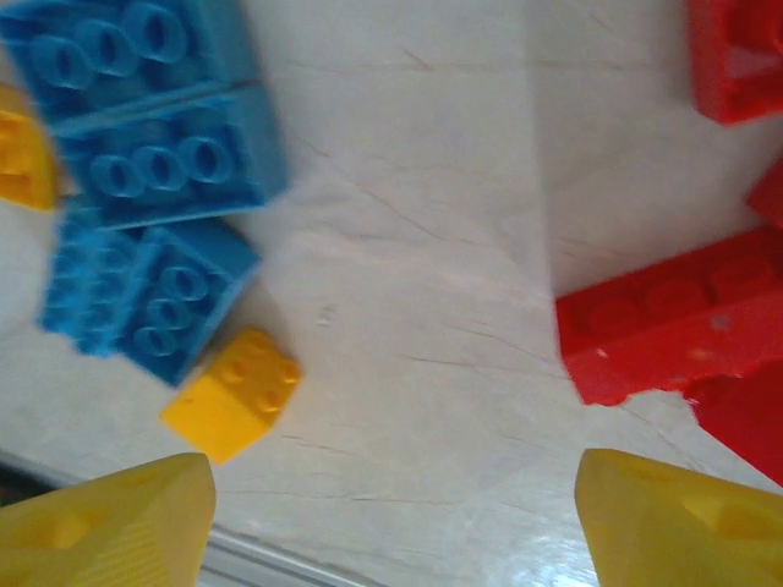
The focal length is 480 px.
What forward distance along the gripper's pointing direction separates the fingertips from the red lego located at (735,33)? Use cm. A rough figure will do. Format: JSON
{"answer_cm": 4}
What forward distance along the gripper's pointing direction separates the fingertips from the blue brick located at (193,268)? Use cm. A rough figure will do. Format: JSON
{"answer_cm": 8}
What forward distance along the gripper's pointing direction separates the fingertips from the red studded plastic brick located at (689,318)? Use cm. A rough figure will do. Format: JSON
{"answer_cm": 3}
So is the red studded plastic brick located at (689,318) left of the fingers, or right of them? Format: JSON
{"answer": "right"}
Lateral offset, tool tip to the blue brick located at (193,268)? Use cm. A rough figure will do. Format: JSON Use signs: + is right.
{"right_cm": -6}
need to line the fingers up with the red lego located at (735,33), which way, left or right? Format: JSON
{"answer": "right"}
